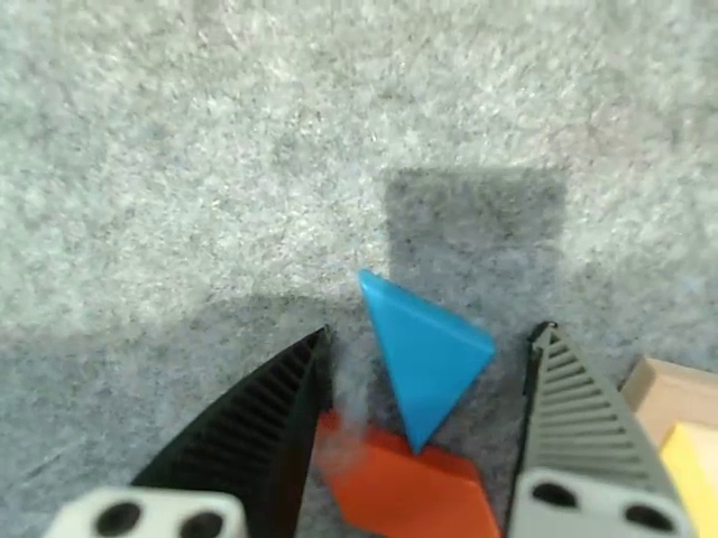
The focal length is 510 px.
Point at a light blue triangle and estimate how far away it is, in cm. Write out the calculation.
Pixel: (434, 352)
Edges: (385, 362), (485, 331)
Size in the image = √((485 − 385)² + (362 − 331)²) = 105 px
Physical size ≈ 2.3 cm
Distance = focal length × physical size ÷ size in the image = 510 × 2.3 ÷ 105 = 11.2 cm
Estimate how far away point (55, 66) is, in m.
0.096
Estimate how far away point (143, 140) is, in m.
0.101
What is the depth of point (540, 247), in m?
0.107
